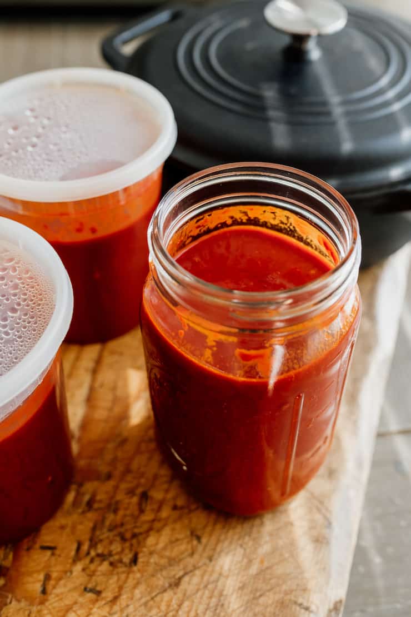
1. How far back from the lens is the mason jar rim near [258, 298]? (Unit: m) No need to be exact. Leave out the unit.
0.42
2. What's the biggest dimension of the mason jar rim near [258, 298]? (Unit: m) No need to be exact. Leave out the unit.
0.09
